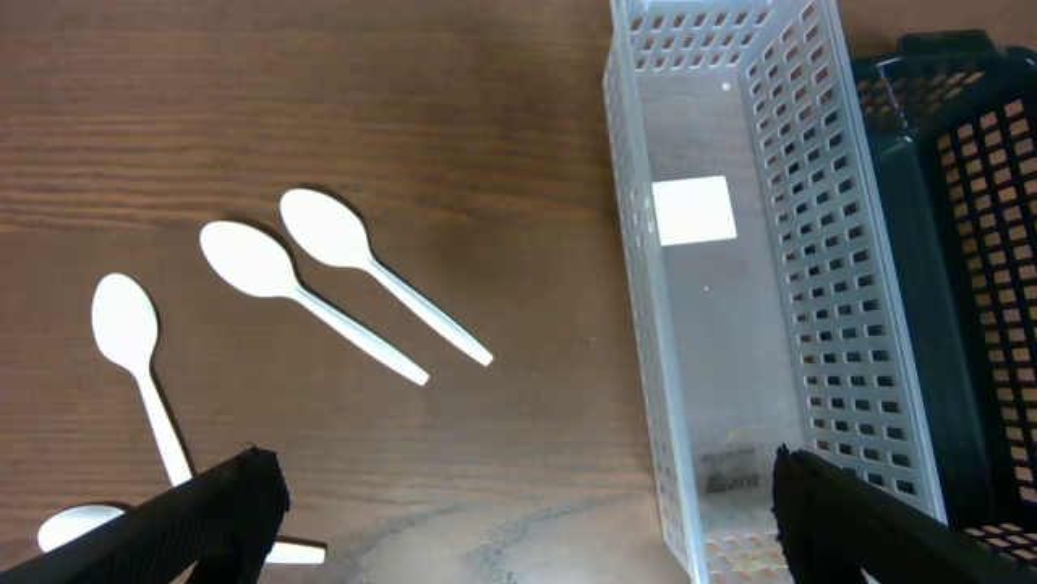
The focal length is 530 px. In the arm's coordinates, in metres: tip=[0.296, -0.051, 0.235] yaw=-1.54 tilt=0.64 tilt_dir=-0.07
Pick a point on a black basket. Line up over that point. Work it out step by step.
Black basket: at (945, 91)
Going straight down, the gripper lands at: (493, 414)
Gap right in the picture ~ 0.280 m
Gap up in the picture ~ 0.201 m
Picture right, in the arm's axes = (cos(yaw), sin(yaw)) = (cos(-1.54), sin(-1.54)) = (0.031, -1.000)
Picture up, in the arm's axes = (-sin(yaw), cos(yaw)) = (1.000, 0.031)
Move = gap right * picture right + gap up * picture up = 0.280 * (0.031, -1.000) + 0.201 * (1.000, 0.031) = (0.210, -0.274) m
Goal = tip + move = (0.296, -0.051) + (0.210, -0.274) = (0.506, -0.325) m
Length of the move = sqrt(0.210**2 + (-0.274)**2) = 0.345 m
Already lined up (within 0.02 m)? 0.345 >= 0.02, so no
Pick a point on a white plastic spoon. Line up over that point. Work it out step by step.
White plastic spoon: at (247, 257)
Going straight down, the gripper lands at: (493, 414)
Gap right in the picture ~ -0.159 m
Gap up in the picture ~ 0.099 m
Picture right, in the arm's axes = (cos(yaw), sin(yaw)) = (cos(-1.54), sin(-1.54)) = (0.031, -1.000)
Picture up, in the arm's axes = (-sin(yaw), cos(yaw)) = (1.000, 0.031)
Move = gap right * picture right + gap up * picture up = -0.159 * (0.031, -1.000) + 0.099 * (1.000, 0.031) = (0.094, 0.162) m
Goal = tip + move = (0.296, -0.051) + (0.094, 0.162) = (0.390, 0.111) m
Length of the move = sqrt(0.094**2 + 0.162**2) = 0.187 m
Already lined up (within 0.02 m)? 0.187 >= 0.02, so no
